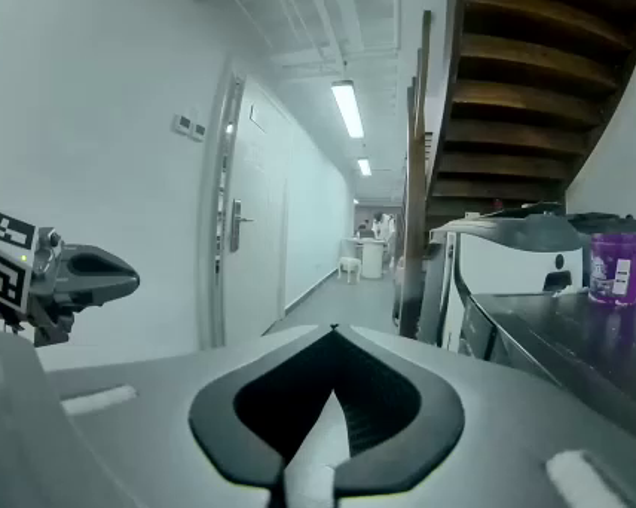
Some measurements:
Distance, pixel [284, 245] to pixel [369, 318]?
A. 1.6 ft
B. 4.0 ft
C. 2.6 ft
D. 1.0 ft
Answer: B.
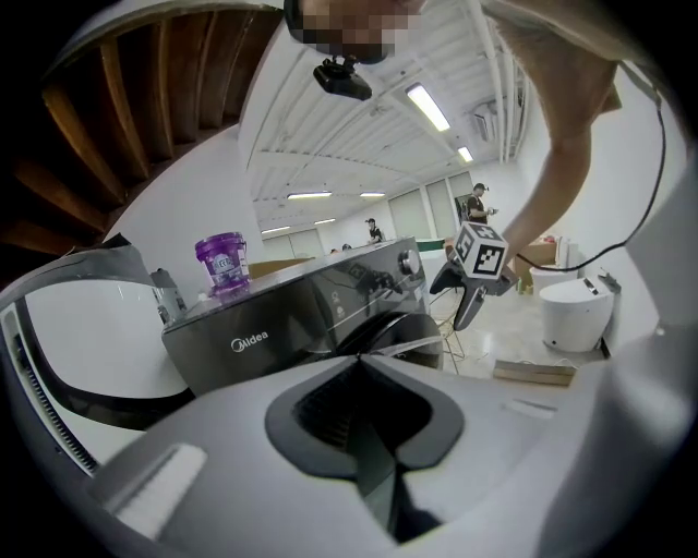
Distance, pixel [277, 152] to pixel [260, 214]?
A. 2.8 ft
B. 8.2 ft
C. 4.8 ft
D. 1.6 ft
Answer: B.
